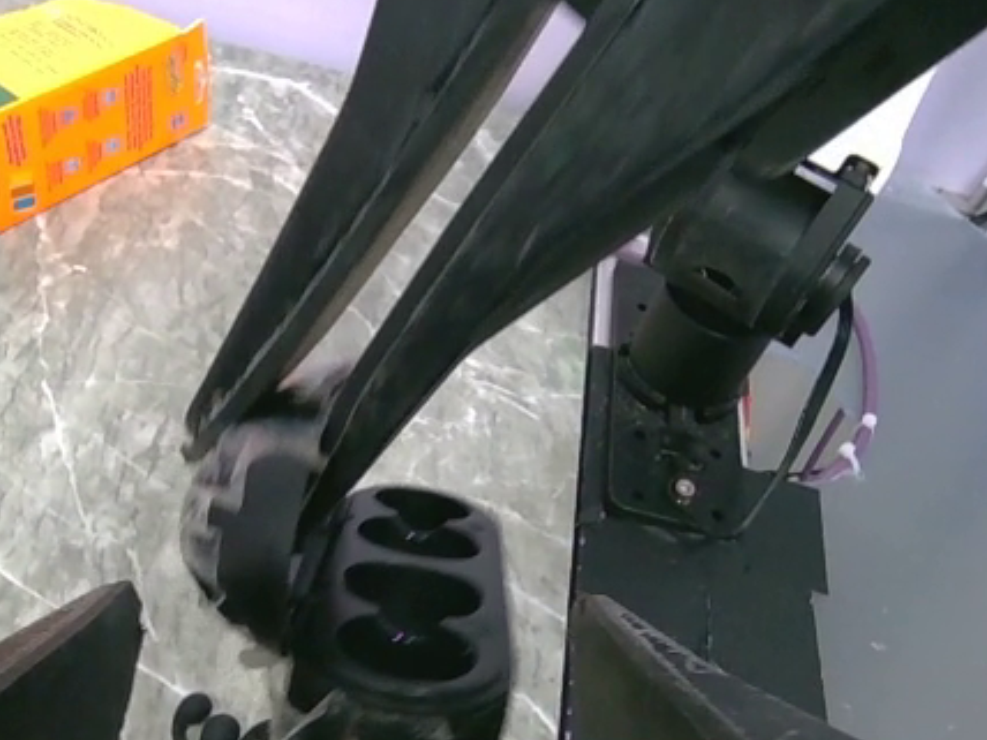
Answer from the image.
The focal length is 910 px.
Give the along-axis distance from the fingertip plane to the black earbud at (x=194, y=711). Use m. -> around 0.076 m
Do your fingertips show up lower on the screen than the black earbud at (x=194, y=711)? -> no
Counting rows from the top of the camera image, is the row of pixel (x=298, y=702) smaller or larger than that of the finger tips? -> larger
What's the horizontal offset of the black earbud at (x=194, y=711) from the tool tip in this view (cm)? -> 6.9 cm to the left
